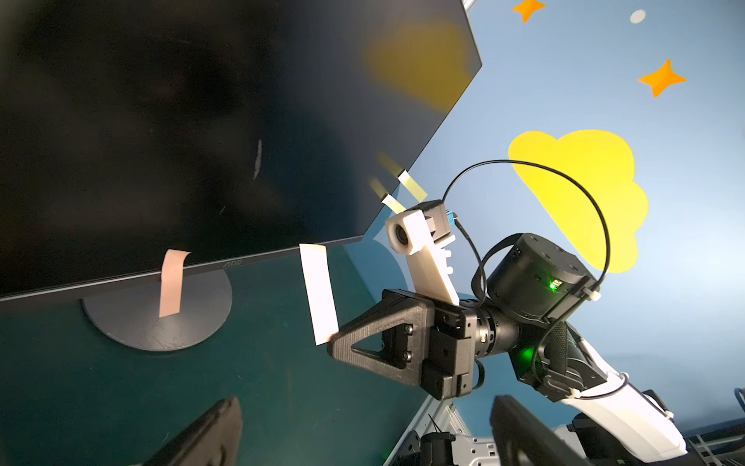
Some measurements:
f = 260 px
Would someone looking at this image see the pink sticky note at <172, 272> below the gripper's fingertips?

no

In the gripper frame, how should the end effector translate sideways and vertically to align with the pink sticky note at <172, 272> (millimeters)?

left: 191, then down: 43

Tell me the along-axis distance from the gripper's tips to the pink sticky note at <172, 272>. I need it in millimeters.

158

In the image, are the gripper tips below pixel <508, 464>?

no

